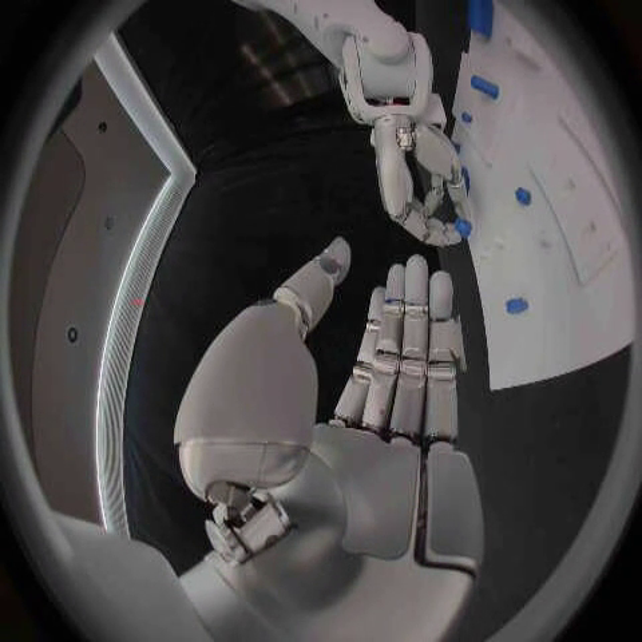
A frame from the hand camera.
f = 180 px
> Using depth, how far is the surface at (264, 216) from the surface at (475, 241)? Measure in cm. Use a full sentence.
Going straight from the surface at (264, 216) to the surface at (475, 241) covers 99.0cm.
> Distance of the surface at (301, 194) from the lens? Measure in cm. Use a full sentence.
From where the picture was taken, the surface at (301, 194) is about 92.0cm away.
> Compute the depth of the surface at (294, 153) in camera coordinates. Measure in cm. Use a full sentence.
The distance from the camera to the surface at (294, 153) is 107.9cm.
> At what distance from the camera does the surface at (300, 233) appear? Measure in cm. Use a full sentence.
From the look of it, the surface at (300, 233) is 83.6cm from the camera.
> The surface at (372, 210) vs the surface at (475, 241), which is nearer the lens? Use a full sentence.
Of the surface at (475, 241) and the surface at (372, 210), the one nearer the lens is the surface at (475, 241).
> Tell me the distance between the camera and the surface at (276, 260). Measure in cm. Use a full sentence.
From where the picture was taken, the surface at (276, 260) is about 81.5cm away.
